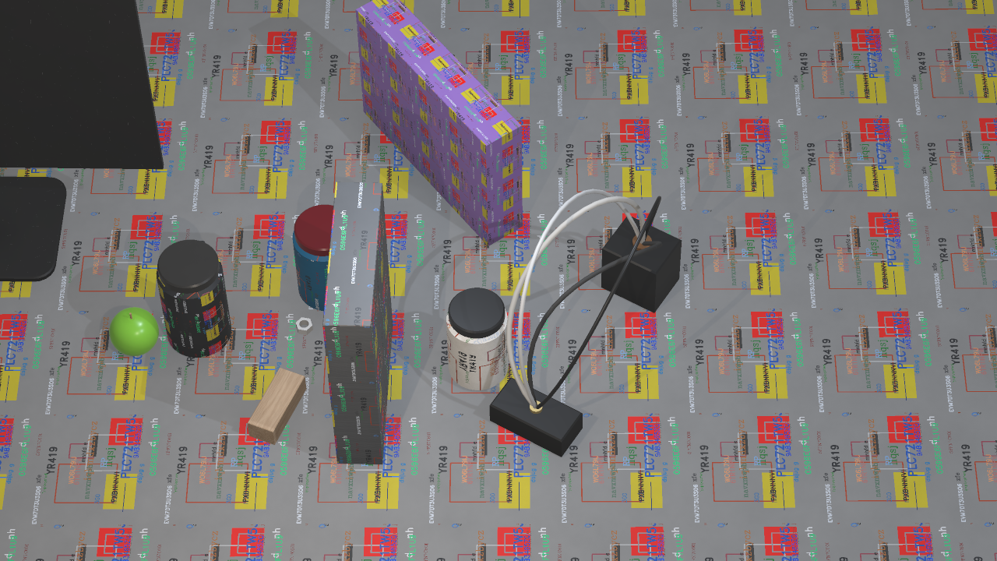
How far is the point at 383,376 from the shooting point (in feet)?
11.359

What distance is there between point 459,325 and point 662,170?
0.453 meters

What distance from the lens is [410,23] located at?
11.942 ft

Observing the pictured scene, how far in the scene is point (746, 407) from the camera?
138.73 inches

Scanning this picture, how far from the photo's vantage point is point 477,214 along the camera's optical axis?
11.999ft

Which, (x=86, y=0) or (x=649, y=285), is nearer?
(x=86, y=0)

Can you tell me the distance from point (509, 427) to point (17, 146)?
2.357 feet

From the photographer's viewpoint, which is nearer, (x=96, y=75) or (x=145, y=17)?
(x=96, y=75)

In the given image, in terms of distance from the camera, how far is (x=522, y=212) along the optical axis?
12.058 feet

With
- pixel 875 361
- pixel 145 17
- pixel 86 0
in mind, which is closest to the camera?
pixel 86 0

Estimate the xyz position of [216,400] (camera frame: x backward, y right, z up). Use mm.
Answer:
(-3540, -355, -151)

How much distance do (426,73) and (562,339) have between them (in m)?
0.381

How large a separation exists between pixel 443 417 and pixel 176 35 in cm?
74.7

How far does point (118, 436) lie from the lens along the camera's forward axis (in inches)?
138.15

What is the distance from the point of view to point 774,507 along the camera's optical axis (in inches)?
135.20

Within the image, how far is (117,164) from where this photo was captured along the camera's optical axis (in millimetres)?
3585

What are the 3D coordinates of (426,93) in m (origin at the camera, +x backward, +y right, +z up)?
(-3.594, -0.092, 0.239)

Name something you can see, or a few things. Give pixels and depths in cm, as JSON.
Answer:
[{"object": "jar", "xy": [193, 298], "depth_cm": 347.3}]
